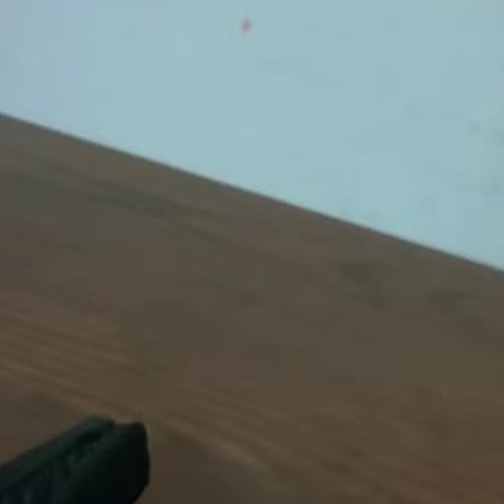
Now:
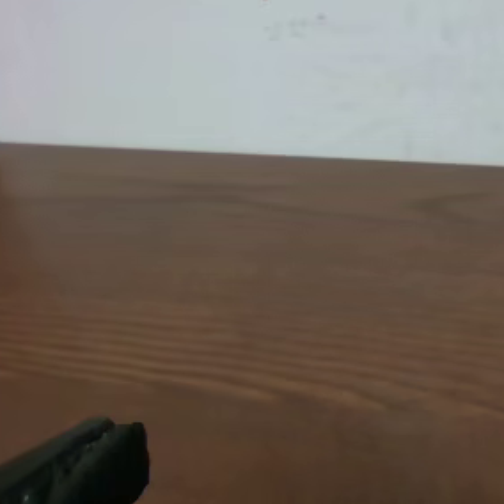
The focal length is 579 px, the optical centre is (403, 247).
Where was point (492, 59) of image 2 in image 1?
[445, 148]
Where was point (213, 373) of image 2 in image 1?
[98, 396]
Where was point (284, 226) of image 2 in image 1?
[207, 255]
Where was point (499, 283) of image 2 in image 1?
[405, 363]
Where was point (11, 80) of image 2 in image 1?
out of view
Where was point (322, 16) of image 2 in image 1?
[296, 64]
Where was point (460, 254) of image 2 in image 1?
[374, 325]
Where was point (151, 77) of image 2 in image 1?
[107, 70]
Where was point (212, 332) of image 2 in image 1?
[106, 351]
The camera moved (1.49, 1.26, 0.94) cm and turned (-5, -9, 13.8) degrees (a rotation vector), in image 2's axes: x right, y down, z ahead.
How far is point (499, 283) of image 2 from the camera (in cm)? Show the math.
Same point in image 1: (405, 363)
Lens distortion: small
Without the rotation = (405, 363) rotated by (5, 9, -13.8) degrees = (517, 298)
Parallax in x = 517 - 499 = 18 px
Pixels from centre = 517 - 403 = 114 px
Depth = (focal length * move right - pixels from centre * move ahead) / parallax = (579 * 1.49 - 114 * 0.94) / 18 = (862.71 - 107.16) / 18 = 755.55 / 18 = 42.0 cm
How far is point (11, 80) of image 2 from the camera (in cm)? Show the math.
Same point in image 1: out of view, so can't triangulate
Estimated depth ~ 62.4 cm
